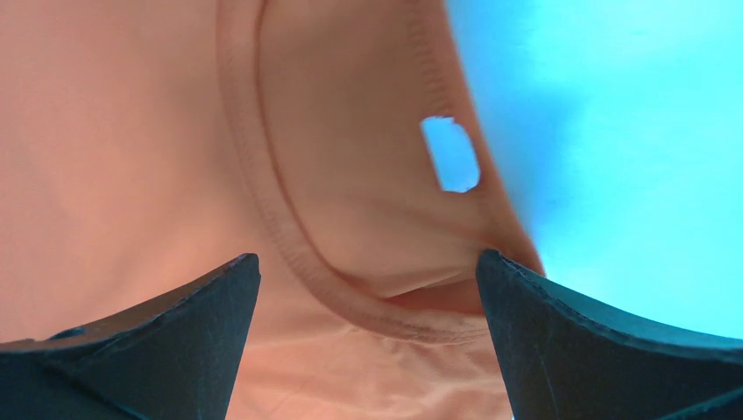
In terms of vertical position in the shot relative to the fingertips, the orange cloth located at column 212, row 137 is further up.
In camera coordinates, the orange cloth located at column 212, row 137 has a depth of 6 in.
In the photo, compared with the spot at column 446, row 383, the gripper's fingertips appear higher.
